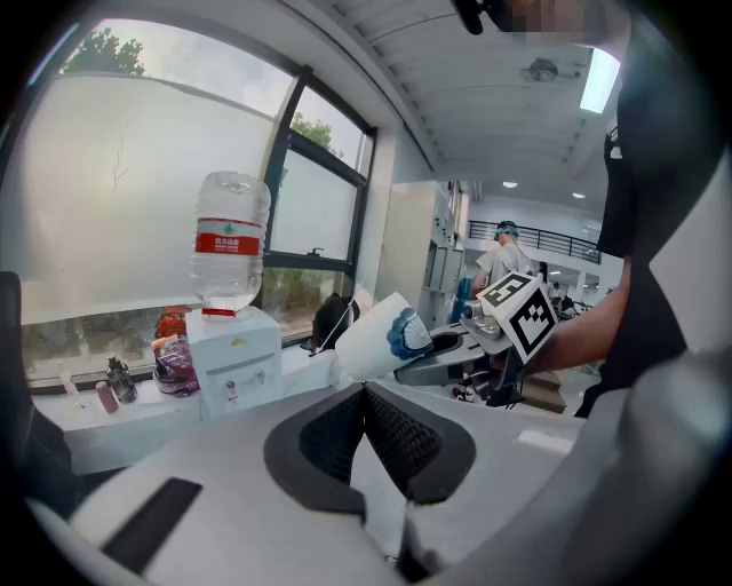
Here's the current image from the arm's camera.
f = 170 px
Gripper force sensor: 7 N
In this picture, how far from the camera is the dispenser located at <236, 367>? about 0.47 m
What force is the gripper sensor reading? 7 N
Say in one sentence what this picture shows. A wide-angle view past a gripper's dark jaws shows a white cup with a blue design, a water dispenser by a window, and people in a bright indoor space.
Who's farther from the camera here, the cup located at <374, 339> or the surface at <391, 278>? the surface at <391, 278>
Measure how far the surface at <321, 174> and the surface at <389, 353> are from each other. about 1.47 m
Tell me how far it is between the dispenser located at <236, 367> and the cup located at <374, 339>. about 0.56 m
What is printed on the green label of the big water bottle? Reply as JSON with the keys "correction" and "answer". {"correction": "The label is mainly red and white, not green.", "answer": "White characters on a red band"}
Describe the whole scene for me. The camera looks out over a gripper in a bright room with large dark-framed windows on the left, where a water dispenser and several small items stand along the ledge. Ahead is a tilted white cup with a blue pattern, next to another device carrying black and white square markers. A person in dark clothing is close by on the right, and someone in a light shirt stands further back.
